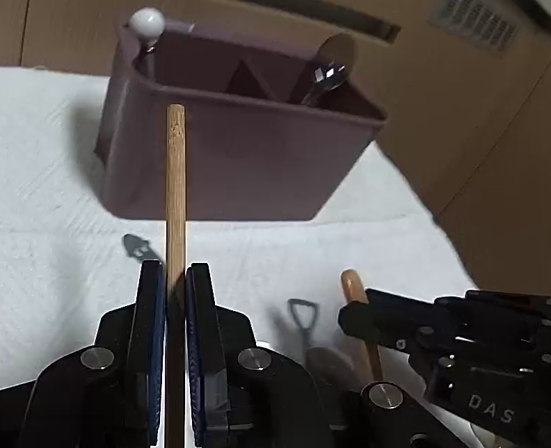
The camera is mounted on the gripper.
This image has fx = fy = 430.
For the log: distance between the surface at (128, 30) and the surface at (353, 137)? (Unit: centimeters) About 16.3 cm.
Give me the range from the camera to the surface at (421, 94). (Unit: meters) About 0.636 m.
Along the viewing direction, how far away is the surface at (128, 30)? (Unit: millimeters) 225 mm or so.
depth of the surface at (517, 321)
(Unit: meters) 0.185 m, roughly.
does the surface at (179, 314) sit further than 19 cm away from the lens no
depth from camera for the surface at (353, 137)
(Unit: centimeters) Somewhere near 28.7 cm.
